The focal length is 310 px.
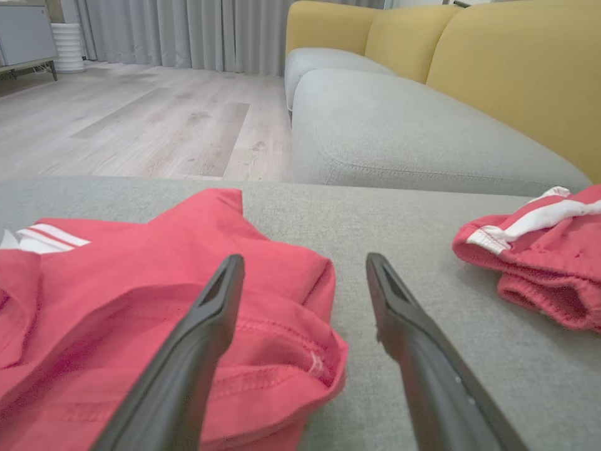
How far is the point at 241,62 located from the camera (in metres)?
3.184

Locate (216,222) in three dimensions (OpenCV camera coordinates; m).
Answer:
(-0.040, -0.002, 0.147)

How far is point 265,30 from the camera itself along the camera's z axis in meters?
3.053

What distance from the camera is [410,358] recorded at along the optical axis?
0.234 ft

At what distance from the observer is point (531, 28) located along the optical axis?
0.841m

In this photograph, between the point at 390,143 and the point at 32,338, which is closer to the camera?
the point at 32,338

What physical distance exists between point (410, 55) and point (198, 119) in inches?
46.38

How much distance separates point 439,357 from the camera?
66 millimetres

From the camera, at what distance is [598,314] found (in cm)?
14.5

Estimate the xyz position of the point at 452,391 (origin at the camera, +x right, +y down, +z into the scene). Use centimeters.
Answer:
(3.0, 3.3, 5.8)

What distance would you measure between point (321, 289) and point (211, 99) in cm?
227.2

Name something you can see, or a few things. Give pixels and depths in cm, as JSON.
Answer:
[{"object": "yellow sofa", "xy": [560, 81], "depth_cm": 72.7}, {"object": "wooden floor", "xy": [121, 119], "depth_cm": 159.8}]

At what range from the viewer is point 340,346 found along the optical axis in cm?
11.9

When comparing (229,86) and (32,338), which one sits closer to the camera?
(32,338)

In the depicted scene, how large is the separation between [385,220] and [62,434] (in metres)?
0.242

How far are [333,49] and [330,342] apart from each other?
2.736 meters

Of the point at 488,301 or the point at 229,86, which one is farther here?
the point at 229,86

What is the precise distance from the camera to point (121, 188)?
297mm
